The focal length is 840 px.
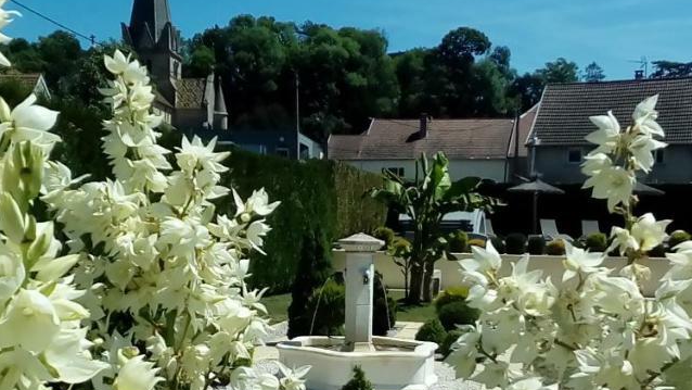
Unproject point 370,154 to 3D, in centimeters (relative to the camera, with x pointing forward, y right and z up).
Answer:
(5152, 138, 237)

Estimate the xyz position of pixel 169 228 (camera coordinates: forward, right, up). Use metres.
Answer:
(2.61, -0.56, -0.11)

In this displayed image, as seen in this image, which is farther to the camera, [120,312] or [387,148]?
[387,148]

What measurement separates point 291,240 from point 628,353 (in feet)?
54.9

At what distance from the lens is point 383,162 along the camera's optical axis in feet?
166

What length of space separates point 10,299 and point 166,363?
6.43 feet

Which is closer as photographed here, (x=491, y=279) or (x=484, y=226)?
(x=491, y=279)

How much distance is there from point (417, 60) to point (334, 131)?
1121 centimetres

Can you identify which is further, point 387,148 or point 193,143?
point 387,148

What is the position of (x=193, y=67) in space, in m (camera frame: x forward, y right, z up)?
(73.58, -13.37, 11.03)

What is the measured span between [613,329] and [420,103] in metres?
73.8

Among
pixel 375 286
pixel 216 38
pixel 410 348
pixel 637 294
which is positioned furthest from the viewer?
pixel 216 38

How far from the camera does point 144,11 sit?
6169cm

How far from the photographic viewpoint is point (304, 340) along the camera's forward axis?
10843mm

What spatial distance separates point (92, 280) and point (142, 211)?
0.30 m

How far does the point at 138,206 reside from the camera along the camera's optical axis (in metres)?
2.84

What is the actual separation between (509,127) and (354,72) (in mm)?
26901

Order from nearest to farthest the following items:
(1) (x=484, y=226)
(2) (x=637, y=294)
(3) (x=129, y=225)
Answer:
(2) (x=637, y=294) → (3) (x=129, y=225) → (1) (x=484, y=226)

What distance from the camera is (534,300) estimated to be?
2.24m

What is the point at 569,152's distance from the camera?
137 feet

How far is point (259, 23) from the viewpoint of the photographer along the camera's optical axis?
7970 centimetres

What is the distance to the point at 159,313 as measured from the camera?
119 inches

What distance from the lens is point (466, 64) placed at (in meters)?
77.9
